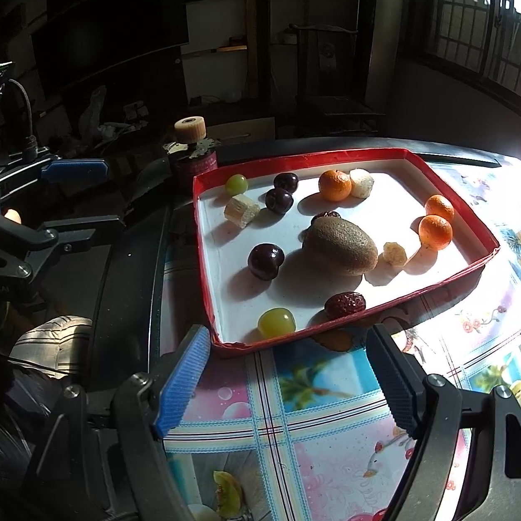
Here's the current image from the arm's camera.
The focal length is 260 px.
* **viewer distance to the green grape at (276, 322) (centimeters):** 16.7
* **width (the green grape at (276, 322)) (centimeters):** 2.6
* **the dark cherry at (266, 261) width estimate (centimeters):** 2.7
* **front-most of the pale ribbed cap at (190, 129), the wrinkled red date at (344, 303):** wrinkled red date
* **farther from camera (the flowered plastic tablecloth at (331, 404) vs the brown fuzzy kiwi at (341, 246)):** brown fuzzy kiwi
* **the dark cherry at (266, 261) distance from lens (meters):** 0.195
